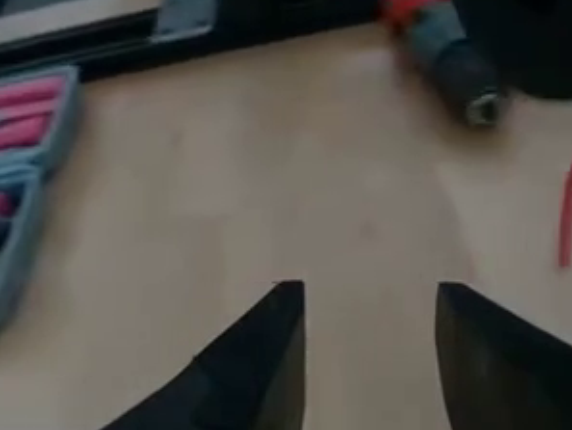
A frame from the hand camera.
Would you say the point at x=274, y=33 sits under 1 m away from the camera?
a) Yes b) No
a) Yes
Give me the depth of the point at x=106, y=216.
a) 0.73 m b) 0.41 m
b) 0.41 m
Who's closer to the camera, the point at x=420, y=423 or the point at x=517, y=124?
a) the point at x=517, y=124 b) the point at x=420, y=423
b) the point at x=420, y=423
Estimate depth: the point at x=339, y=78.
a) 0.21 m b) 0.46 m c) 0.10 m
b) 0.46 m
